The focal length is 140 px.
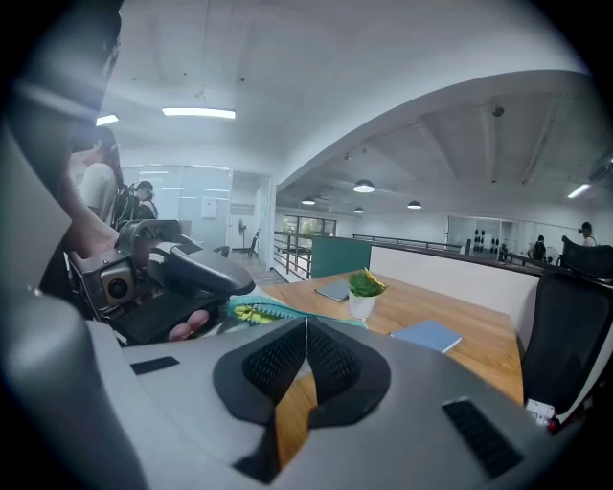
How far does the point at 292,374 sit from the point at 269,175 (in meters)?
3.636

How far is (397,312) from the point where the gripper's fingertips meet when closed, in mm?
571

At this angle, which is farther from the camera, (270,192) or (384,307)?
(270,192)

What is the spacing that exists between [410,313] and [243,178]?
3894 mm

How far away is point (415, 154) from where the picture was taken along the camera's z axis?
9.304 feet

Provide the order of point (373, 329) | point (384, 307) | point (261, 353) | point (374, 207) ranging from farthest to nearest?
point (374, 207) > point (384, 307) > point (373, 329) > point (261, 353)

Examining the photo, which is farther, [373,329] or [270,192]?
[270,192]

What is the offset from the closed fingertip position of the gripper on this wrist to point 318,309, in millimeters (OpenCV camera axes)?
(46, 195, 430)

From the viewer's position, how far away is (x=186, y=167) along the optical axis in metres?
2.245

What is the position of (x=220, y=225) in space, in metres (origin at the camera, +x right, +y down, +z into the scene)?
(-1.868, -0.446, 2.794)

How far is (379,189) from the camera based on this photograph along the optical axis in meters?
4.790

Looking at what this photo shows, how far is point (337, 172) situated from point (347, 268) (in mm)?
3995

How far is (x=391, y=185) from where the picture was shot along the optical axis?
4.620m

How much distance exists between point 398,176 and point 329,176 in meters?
2.361

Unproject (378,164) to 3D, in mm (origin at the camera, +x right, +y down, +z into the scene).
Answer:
(2019, -2361, 3582)

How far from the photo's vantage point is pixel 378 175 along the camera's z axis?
4.159m

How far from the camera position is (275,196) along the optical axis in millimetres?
3333

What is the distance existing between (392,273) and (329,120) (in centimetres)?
205.6

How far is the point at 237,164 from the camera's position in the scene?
2739 mm

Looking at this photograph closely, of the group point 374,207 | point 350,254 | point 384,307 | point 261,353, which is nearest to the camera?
point 261,353

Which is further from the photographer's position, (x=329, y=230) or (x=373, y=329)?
(x=329, y=230)

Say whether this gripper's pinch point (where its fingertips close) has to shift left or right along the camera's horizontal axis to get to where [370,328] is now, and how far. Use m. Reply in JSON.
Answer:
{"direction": "right", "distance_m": 0.208}

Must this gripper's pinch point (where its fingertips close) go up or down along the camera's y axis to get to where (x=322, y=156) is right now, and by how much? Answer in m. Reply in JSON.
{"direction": "up", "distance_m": 1.371}

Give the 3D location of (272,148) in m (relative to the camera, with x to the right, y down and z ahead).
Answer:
(-0.848, -2.308, 2.988)

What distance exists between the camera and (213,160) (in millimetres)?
2489

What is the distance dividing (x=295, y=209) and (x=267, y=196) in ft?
6.214

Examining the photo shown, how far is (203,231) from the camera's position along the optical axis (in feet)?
8.561
